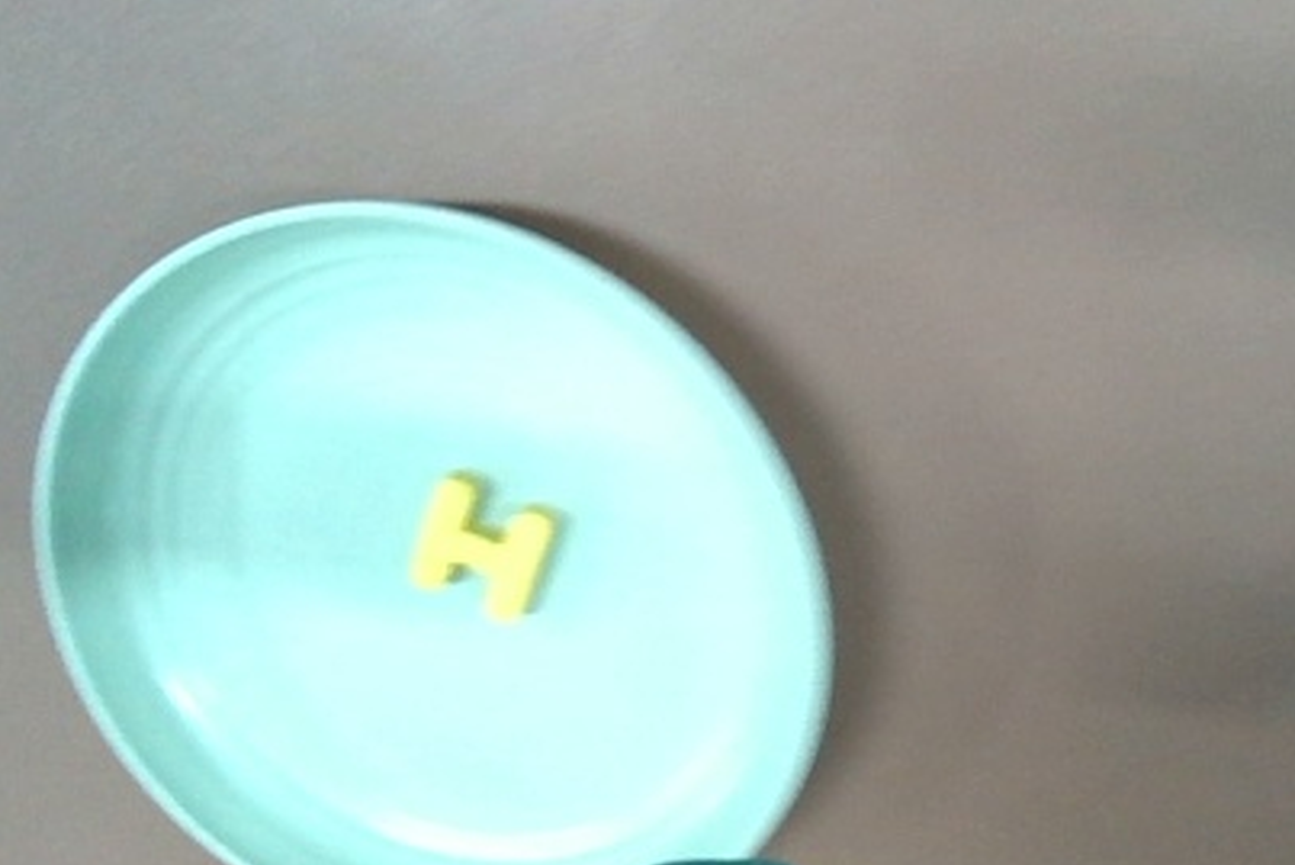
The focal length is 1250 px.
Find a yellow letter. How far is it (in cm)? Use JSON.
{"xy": [506, 554], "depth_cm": 30.6}
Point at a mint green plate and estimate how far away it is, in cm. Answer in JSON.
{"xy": [435, 577], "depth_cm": 31.1}
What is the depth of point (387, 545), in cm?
31.9
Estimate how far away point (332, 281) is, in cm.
28.8
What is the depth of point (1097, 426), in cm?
28.4
